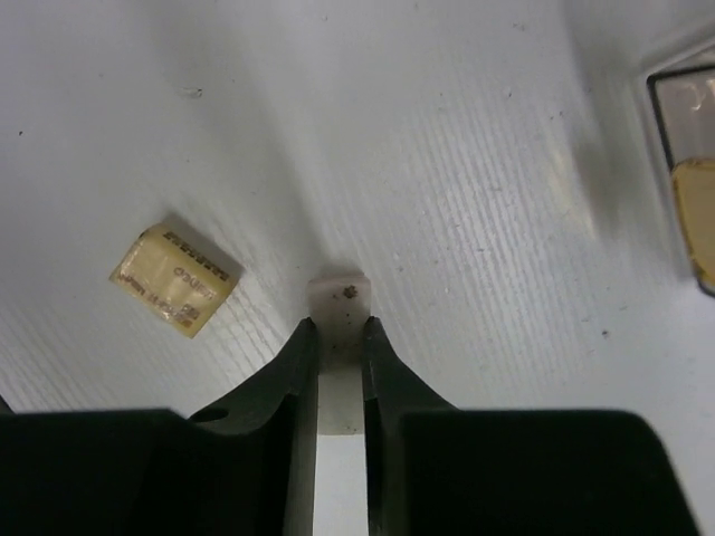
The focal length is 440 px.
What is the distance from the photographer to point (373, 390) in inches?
3.42

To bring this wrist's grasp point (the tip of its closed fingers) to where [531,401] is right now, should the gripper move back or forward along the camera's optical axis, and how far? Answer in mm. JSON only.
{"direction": "forward", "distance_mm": 22}

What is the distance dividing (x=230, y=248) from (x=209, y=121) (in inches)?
1.60

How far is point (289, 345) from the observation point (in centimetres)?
11.7

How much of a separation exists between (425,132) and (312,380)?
0.08m

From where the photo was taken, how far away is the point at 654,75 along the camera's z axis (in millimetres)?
136

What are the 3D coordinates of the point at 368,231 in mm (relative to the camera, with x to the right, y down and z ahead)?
(3, -13, 147)

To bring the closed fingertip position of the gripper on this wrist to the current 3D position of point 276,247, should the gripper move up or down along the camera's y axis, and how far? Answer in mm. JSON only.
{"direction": "up", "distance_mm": 27}

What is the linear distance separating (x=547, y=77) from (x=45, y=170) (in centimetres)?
15.9

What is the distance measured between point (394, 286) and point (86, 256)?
0.10 metres

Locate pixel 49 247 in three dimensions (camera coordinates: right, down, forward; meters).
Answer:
(-0.103, -0.008, 0.145)

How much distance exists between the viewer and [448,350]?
0.16 m

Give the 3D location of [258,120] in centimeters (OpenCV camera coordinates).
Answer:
(-3.1, -4.6, 13.5)

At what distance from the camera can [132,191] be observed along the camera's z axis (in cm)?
14.0

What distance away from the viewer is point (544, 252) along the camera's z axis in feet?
0.50

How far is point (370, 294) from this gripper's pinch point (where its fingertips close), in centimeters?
1.5

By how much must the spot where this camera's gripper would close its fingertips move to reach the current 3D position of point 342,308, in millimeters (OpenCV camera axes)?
(-1, -7, 0)

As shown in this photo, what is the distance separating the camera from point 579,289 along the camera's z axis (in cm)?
15.7

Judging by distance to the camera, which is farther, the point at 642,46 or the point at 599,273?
the point at 599,273

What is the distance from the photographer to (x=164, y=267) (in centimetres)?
13.7

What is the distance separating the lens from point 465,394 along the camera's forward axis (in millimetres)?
168

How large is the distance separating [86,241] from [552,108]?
6.17 inches

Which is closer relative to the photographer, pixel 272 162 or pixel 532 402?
pixel 272 162

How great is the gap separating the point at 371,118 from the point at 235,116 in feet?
0.14

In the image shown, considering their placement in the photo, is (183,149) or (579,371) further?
(579,371)
